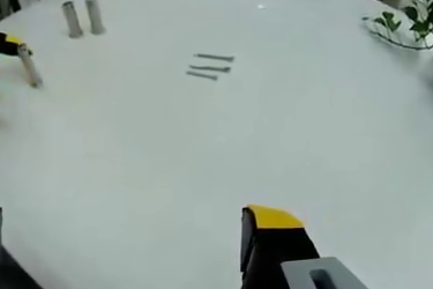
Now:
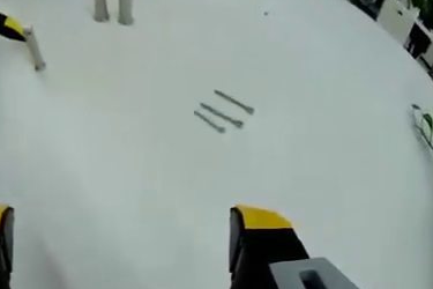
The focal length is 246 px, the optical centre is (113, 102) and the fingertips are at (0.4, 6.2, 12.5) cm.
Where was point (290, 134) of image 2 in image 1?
[270, 66]
